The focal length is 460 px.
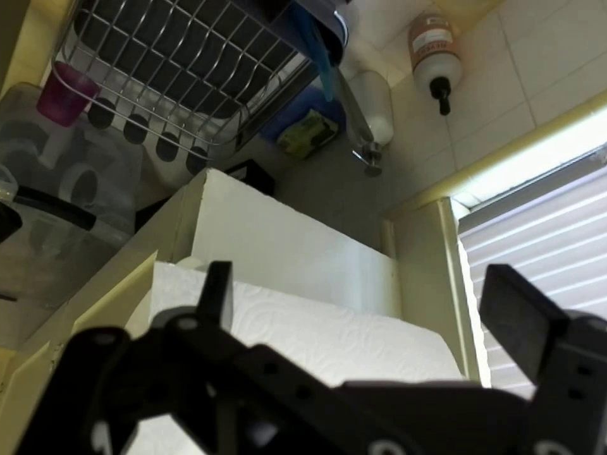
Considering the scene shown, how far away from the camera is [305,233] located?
577mm

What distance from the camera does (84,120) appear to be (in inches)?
29.82

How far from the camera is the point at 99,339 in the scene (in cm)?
10.2

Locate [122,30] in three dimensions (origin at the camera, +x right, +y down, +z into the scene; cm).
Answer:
(-27.8, -30.4, 69.6)

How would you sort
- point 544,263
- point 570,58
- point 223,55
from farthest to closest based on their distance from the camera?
point 223,55
point 570,58
point 544,263

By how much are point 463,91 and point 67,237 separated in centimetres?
69.1

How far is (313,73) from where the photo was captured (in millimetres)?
718

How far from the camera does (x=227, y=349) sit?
0.101m

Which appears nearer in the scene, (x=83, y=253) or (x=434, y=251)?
(x=434, y=251)

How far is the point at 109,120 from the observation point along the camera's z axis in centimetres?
74.8

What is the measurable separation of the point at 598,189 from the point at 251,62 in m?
0.512

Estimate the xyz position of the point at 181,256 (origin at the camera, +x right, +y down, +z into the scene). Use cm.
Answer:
(-12.5, 3.0, 46.8)

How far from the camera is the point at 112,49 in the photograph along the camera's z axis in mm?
726

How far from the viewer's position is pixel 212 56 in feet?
2.421

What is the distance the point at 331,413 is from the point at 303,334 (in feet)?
0.735

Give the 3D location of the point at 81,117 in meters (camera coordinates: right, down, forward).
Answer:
(-0.371, -0.185, 0.752)

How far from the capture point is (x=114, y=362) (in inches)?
3.81

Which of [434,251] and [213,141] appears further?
[213,141]

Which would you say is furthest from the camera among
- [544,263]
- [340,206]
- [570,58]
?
[340,206]

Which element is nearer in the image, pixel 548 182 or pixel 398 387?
pixel 398 387

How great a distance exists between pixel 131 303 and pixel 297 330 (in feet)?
1.094

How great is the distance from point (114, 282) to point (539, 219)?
0.540 metres

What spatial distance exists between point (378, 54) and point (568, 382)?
2.529 feet
